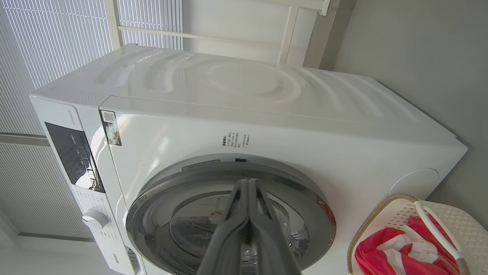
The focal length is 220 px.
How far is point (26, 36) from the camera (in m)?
1.106
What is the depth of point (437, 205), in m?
0.392
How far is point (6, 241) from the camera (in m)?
1.793
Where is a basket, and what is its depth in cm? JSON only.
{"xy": [476, 261], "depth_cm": 30.3}
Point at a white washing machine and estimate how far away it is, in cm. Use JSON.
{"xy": [169, 122], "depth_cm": 37.5}
